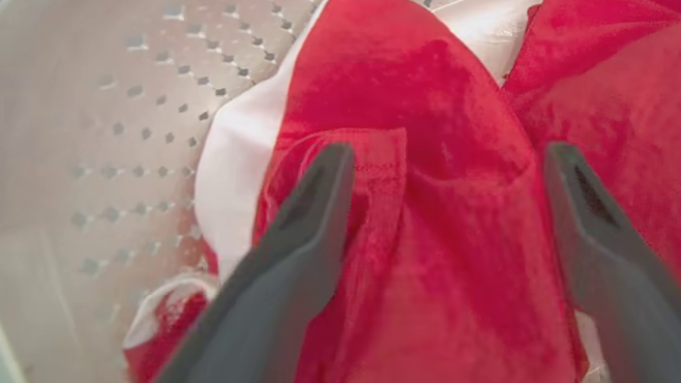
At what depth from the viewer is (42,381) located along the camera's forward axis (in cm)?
14.1

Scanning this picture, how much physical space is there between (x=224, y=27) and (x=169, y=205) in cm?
6.8

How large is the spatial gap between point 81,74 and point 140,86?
24 mm

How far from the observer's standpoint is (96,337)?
16.0 cm

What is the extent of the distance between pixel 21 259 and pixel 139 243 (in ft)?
0.146

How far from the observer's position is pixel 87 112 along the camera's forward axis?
0.523 ft

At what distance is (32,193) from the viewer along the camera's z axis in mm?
147

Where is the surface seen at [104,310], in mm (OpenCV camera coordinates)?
(-65, 32, 166)

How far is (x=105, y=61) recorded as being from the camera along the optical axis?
0.509ft

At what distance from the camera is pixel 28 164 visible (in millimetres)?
145

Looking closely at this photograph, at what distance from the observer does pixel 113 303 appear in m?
0.170

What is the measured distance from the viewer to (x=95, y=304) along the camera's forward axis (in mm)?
164

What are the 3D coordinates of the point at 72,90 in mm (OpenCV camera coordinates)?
(-70, -28, 151)

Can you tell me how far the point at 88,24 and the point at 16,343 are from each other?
7.7 cm

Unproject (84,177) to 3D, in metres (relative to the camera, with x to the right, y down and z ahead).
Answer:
(-0.071, -0.005, 0.164)

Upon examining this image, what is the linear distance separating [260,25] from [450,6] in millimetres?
94

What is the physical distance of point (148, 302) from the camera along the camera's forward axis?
180 mm
